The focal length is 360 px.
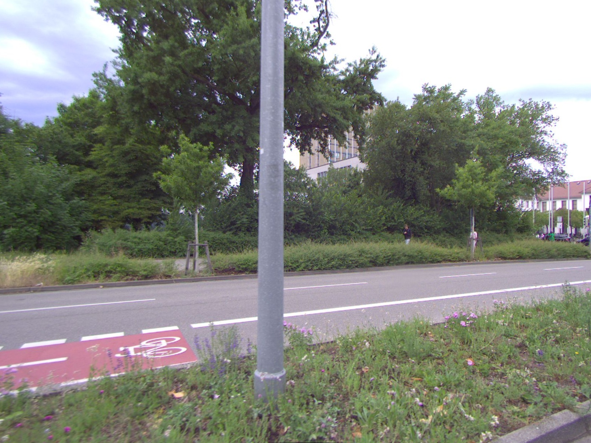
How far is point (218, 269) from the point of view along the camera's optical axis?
1275 centimetres

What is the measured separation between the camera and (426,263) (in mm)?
16008

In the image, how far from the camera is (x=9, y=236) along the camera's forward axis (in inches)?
672

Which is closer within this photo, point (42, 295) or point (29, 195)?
point (42, 295)

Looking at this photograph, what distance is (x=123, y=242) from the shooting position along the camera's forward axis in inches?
670

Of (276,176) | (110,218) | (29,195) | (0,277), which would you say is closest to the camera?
(276,176)

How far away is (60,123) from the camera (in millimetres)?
28702

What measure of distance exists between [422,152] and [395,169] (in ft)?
7.68

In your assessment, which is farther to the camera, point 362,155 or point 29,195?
point 362,155

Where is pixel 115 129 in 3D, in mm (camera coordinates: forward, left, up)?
(22688, 10917, 5362)

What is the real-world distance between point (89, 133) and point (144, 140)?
380cm

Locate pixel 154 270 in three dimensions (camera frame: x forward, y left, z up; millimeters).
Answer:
(11735, 4465, -1501)

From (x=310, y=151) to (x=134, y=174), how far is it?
497 inches

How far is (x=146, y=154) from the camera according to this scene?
26841mm

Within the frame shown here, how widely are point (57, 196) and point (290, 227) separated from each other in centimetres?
1232

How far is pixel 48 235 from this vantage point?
18.3m

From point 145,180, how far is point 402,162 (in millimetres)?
18417

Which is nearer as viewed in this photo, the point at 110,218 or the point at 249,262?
the point at 249,262

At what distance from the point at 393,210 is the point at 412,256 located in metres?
9.29

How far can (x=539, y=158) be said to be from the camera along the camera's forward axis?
1534 inches

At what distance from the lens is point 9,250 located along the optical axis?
17.2 m

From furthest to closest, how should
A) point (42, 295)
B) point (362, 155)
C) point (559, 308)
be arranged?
point (362, 155) > point (42, 295) > point (559, 308)

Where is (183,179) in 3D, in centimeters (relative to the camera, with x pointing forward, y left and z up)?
(1238, 374, 134)
